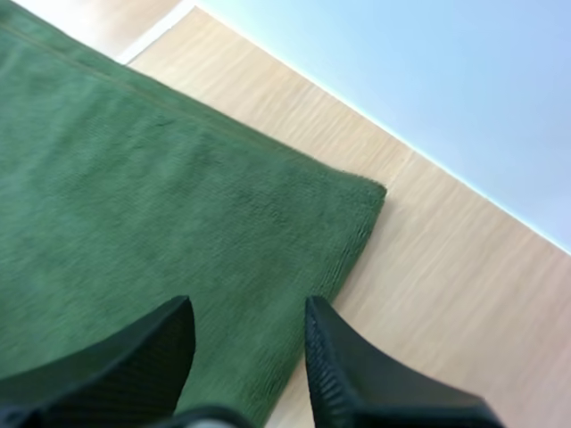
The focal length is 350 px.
Q: What's the distance from my viewpoint to pixel (517, 111)?
A: About 0.193 metres.
Q: In this image, which is closer: pixel (513, 370) or pixel (553, 36)?
A: Closer: pixel (513, 370)
Q: Checking: how far is pixel (59, 237) from my camera right now?
A: 0.204 metres from the camera.
Q: i need the depth for pixel (103, 28)
A: Close to 0.268 metres.
